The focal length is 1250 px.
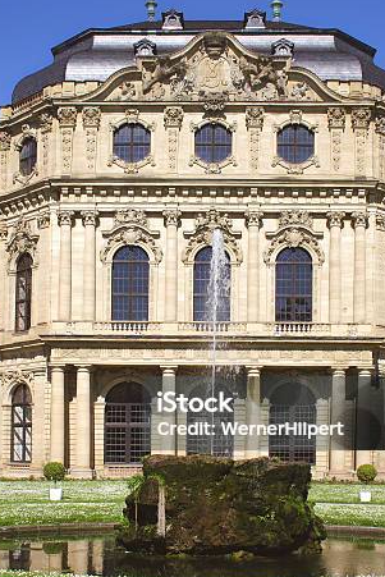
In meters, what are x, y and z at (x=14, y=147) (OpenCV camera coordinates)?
(-8.85, -7.00, 62.06)

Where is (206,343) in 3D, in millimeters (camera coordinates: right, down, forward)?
(635, 2483, 56259)

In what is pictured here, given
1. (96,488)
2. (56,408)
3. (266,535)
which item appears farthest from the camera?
(56,408)

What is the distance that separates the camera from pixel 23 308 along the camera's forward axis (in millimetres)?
60722

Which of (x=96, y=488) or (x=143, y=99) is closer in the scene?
(x=96, y=488)

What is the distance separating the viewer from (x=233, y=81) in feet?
192

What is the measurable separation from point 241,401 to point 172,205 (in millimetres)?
9586

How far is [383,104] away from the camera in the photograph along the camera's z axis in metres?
58.7

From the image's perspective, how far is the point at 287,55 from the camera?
5845cm

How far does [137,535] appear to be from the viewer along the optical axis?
23452 millimetres

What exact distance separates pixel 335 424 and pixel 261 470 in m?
33.0

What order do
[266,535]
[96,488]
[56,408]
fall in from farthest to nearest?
1. [56,408]
2. [96,488]
3. [266,535]

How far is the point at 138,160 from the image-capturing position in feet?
193

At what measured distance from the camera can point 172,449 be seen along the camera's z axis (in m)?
55.8

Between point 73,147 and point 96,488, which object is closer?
point 96,488

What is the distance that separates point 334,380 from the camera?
55882 millimetres

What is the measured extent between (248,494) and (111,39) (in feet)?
138

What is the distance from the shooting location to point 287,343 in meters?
55.9

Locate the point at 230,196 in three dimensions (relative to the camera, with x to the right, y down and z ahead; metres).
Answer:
(1.79, -4.29, 57.97)

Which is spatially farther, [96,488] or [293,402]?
[293,402]

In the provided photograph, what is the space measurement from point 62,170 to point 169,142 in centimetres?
519

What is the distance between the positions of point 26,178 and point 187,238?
900cm

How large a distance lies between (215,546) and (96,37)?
42807mm
